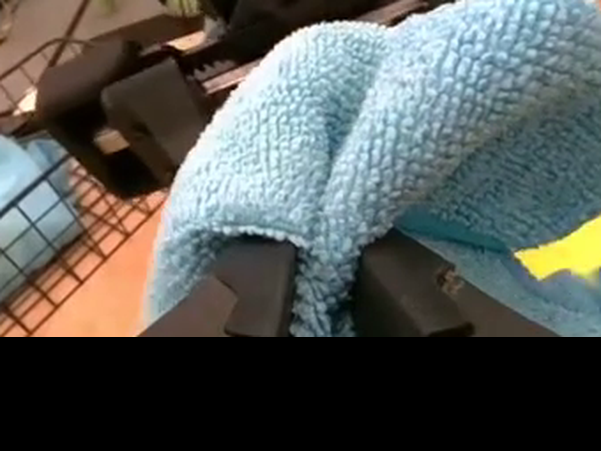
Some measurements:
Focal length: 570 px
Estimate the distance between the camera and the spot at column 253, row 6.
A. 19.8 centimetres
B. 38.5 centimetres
A.
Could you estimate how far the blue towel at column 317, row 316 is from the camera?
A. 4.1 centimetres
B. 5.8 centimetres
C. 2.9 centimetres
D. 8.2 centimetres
D.
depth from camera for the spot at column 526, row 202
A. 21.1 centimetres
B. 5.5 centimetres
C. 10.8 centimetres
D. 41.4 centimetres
C.
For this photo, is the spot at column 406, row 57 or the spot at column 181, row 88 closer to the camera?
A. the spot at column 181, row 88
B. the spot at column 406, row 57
B.
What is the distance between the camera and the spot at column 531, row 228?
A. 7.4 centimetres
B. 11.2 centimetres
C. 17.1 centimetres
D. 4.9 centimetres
B.
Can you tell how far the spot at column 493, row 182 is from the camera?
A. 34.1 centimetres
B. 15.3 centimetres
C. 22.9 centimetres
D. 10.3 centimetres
D.
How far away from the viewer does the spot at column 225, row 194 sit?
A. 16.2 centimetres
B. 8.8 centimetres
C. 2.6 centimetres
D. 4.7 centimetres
B.
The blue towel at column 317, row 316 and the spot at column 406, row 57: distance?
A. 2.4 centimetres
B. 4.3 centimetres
B.
